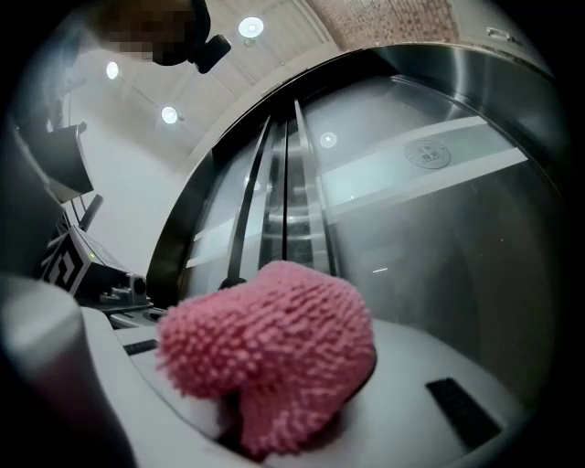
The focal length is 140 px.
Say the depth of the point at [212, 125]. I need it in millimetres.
3412 millimetres
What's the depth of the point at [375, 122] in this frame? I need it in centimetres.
38.8 centimetres
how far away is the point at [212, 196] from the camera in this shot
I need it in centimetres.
104.3 centimetres
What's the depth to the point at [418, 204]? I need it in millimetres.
217 millimetres
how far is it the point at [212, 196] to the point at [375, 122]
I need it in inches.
46.5 inches
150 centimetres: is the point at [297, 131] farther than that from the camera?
Nope
